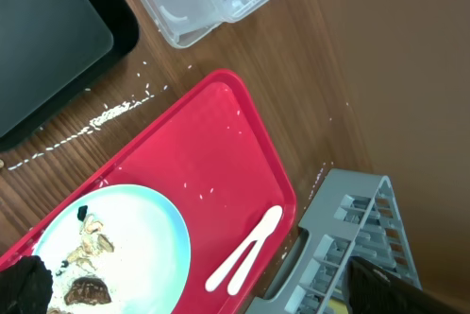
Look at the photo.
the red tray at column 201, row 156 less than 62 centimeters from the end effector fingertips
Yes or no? yes
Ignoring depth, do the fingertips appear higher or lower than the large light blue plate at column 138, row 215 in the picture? lower
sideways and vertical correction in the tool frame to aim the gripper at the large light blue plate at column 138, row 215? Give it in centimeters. left by 6.5 centimeters, down by 13.2 centimeters
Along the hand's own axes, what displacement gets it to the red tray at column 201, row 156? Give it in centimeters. right by 0.7 centimeters, down by 9.9 centimeters, forward by 30.0 centimeters
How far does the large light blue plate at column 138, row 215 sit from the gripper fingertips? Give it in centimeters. 25.9 centimeters
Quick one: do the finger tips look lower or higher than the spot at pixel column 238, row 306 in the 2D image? higher
